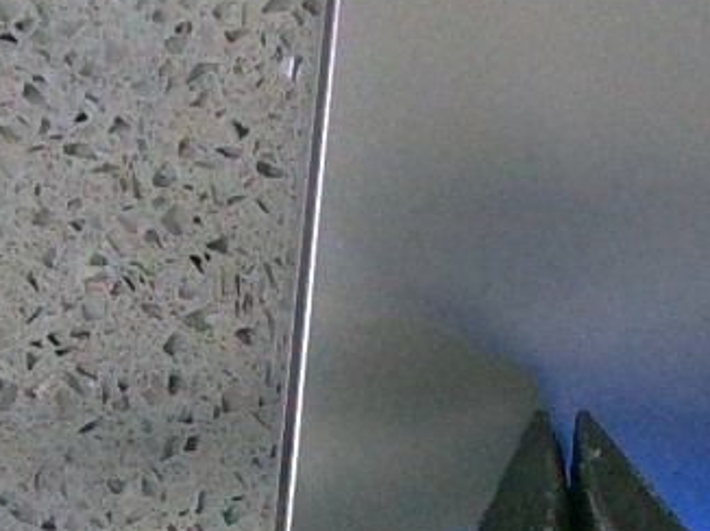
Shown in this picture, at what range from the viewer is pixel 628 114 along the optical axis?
0.104 m

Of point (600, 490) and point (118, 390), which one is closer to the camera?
point (600, 490)

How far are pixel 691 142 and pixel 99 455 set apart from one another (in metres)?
0.082

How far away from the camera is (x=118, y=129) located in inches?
4.27

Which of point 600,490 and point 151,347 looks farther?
point 151,347

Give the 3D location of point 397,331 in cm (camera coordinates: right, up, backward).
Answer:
(0.5, -0.8, -10.6)

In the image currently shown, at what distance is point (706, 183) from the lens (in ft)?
0.346

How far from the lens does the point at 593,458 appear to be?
0.275 feet

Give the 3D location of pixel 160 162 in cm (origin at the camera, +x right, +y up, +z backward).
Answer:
(-2.3, 1.3, -10.9)

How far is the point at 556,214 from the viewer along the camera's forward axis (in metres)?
0.104

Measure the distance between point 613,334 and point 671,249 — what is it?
0.043 ft

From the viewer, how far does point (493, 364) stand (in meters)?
0.104

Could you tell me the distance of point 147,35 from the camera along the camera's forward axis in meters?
0.109

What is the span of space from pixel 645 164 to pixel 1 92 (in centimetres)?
7.7

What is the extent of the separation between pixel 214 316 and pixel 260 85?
0.029 m

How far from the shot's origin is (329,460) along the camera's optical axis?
10.8 cm

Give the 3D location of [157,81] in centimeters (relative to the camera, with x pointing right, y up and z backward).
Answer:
(-2.4, 2.2, -10.9)

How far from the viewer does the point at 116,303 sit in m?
0.108

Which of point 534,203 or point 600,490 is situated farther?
point 534,203

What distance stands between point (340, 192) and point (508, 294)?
0.079 feet
